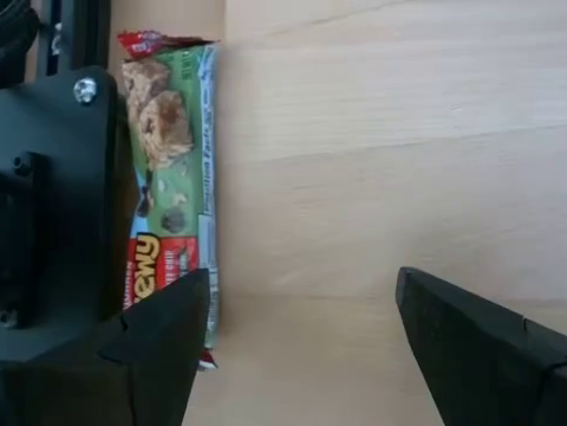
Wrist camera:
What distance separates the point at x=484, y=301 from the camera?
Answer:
8.3 cm
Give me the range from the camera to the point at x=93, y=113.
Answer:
13.7 cm
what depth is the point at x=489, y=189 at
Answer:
11.5 cm
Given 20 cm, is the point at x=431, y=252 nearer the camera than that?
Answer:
Yes
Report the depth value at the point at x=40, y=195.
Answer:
13.7 cm
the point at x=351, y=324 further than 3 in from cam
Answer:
Yes
